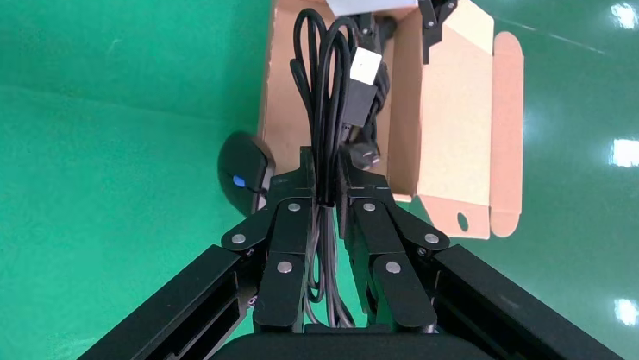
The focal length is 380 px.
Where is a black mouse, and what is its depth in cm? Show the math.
Position in the image: (246, 166)
Edges: (234, 206), (254, 136)
Apparent span = √((254 - 234)² + (206 - 136)²) = 73 px
Actual span ≈ 7.4 cm
Distance from the camera = focal length · actual span / apparent span = 380 · 7.4 / 73 = 38.5 cm
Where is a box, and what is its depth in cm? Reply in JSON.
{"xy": [452, 116], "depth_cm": 51.4}
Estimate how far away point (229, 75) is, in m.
0.428
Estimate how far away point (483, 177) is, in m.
0.530
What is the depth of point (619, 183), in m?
0.633
